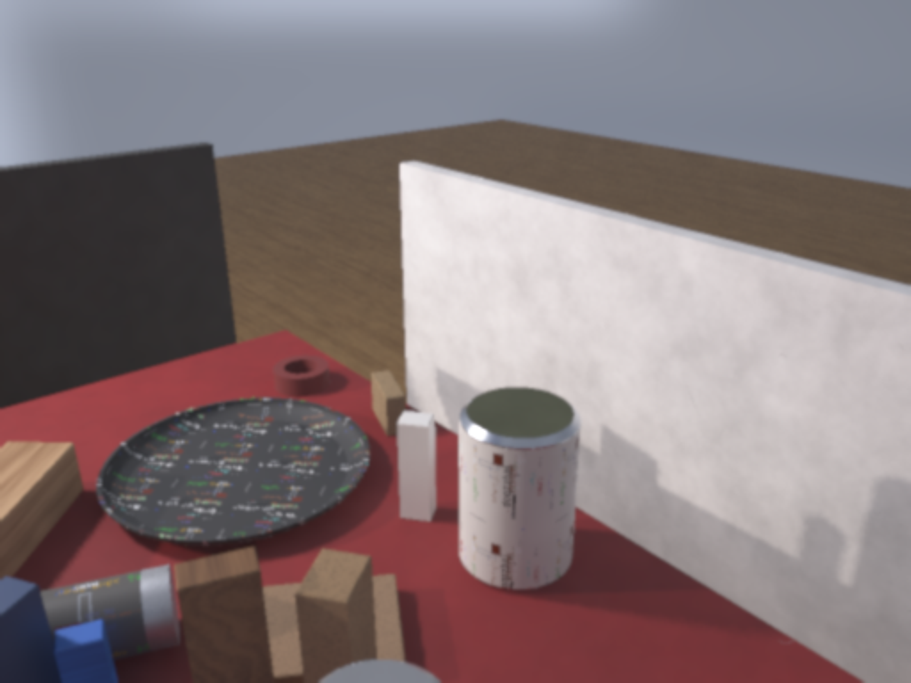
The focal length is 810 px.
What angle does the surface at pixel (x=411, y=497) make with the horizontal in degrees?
roughly 90°
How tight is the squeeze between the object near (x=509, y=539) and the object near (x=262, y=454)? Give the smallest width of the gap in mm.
roughly 90 millimetres
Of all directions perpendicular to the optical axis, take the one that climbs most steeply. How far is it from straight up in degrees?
roughly 24°
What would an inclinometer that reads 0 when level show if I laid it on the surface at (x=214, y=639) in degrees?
roughly 90°
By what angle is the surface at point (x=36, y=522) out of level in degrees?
roughly 90°
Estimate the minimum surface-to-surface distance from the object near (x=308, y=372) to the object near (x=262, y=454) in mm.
roughly 34 millimetres
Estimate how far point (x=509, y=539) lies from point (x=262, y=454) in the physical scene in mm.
roughly 249 millimetres
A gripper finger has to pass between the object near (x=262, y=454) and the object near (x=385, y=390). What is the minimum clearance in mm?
roughly 25 millimetres
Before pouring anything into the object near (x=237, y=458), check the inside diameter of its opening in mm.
roughly 195 millimetres
